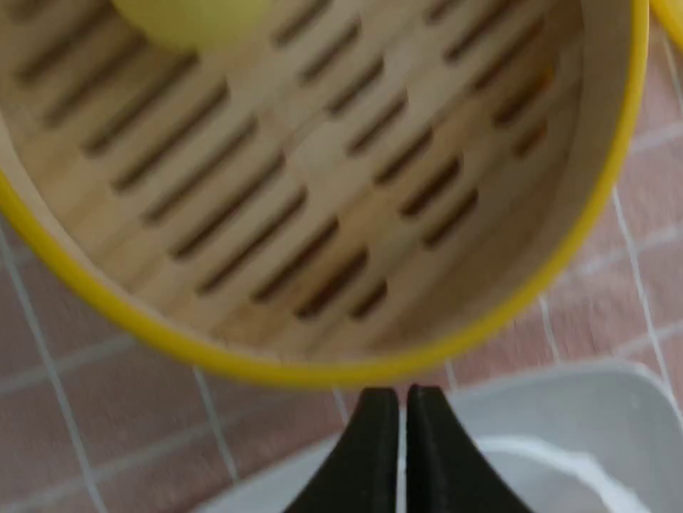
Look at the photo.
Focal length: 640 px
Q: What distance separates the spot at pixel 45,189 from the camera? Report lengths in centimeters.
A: Approx. 21.3 cm
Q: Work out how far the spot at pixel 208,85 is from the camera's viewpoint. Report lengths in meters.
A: Approx. 0.224 m
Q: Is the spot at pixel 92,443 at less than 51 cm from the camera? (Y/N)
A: Y
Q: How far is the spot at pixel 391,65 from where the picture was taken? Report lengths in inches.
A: Approx. 9.4 in
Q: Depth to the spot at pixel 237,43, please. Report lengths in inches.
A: Approx. 8.9 in
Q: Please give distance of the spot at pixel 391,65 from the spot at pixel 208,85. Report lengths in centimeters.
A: Approx. 6.7 cm
